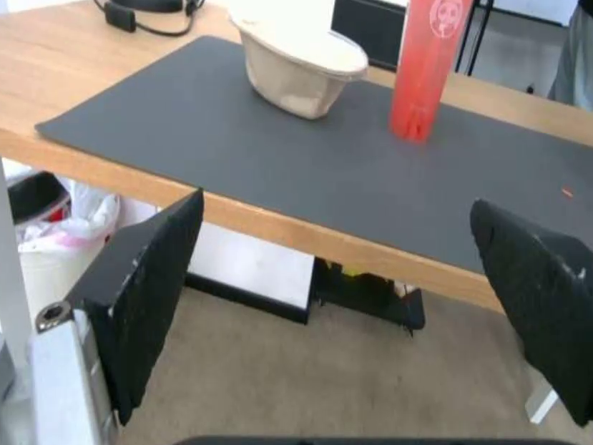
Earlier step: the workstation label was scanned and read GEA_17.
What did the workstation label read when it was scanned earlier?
The workstation label read GEA_17.
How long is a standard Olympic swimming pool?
A standard Olympic swimming pool is 50 metres long.
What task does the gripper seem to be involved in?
Handling items on a table
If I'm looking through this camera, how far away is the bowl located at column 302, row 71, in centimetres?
38.5
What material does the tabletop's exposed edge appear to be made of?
Wood
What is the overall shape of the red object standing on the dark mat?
A tall, upright cylinder
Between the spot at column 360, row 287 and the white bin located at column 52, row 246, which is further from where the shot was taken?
spot at column 360, row 287
